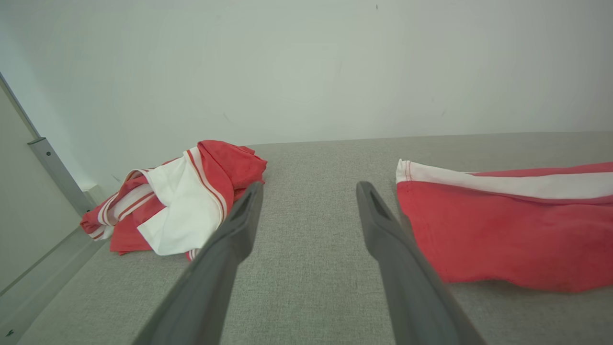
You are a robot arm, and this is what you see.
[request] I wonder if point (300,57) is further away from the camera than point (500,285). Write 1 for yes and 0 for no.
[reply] 1
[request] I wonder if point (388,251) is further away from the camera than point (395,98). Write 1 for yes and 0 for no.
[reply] 0
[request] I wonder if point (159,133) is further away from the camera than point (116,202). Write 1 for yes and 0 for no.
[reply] 1
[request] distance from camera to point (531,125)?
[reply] about 59.6 cm
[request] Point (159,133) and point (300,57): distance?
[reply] about 47.8 cm
